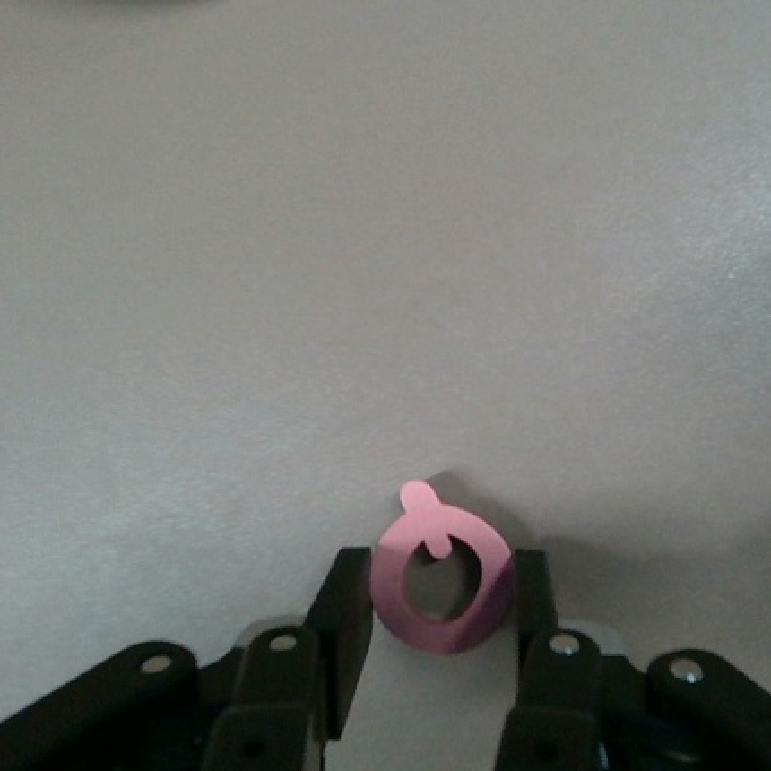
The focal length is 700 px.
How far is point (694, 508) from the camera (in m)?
0.161
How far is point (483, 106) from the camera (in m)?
0.177
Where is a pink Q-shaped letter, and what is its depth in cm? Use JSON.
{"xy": [429, 524], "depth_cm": 15.9}
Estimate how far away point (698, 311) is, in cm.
16.5
